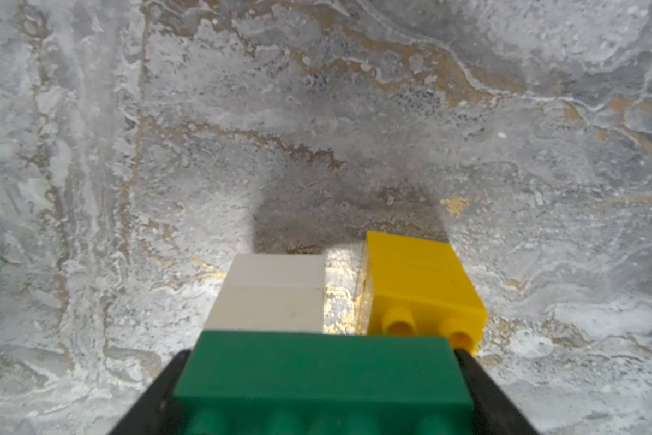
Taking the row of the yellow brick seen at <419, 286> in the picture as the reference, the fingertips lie below it.
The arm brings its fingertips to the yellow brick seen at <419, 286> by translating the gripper 0.026 meters right, 0.013 meters up and 0.015 meters forward.
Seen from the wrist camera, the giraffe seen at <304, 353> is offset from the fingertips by 0.005 meters left.
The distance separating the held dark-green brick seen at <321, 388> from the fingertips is 0.026 meters.
